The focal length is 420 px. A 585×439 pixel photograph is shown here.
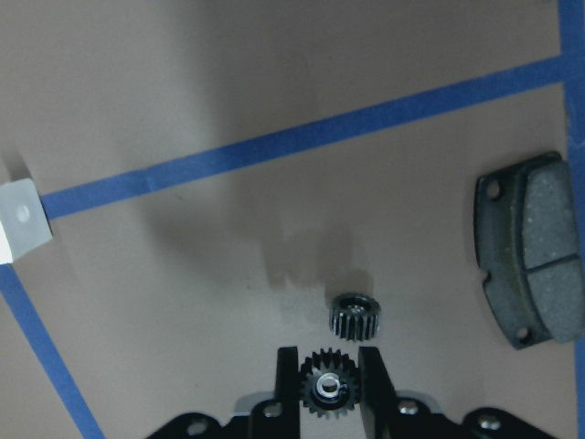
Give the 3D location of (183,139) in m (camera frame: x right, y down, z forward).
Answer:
(-0.043, -0.031, 0.162)

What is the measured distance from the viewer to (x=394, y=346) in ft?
0.653

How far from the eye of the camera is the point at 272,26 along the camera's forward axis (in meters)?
0.151

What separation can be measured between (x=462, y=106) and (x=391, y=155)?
0.033m

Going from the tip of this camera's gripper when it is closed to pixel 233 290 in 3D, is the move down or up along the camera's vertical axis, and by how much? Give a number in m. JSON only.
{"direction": "up", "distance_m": 0.028}

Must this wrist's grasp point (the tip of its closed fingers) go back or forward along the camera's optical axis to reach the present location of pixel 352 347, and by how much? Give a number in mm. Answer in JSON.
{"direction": "forward", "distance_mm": 37}

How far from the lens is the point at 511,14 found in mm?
156

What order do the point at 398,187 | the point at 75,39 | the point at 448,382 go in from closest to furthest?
the point at 75,39
the point at 398,187
the point at 448,382

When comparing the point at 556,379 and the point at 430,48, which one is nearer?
the point at 430,48

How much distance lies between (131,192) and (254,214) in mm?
49

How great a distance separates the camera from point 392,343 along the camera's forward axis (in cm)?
19.8

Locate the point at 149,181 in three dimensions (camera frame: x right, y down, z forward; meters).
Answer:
(-0.057, -0.016, 0.166)

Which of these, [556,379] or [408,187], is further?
[556,379]

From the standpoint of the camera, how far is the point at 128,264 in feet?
0.578

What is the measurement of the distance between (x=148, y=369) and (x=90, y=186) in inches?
3.42

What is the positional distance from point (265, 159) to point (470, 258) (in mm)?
100

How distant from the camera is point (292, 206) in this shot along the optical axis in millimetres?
173

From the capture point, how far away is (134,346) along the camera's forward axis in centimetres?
18.9

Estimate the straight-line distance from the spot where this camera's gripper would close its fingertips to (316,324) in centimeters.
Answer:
3.4

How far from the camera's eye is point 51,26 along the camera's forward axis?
0.479 ft

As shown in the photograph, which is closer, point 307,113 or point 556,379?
point 307,113

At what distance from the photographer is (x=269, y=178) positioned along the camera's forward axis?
0.169 m

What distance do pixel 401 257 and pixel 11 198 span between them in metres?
0.152

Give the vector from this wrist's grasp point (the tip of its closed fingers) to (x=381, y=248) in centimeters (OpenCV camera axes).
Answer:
(2.5, -4.6, 2.2)

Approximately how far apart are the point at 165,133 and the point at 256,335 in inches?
3.77

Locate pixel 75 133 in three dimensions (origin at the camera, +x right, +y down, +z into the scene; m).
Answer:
(-0.082, -0.033, 0.158)

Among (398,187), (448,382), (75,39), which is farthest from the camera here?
(448,382)
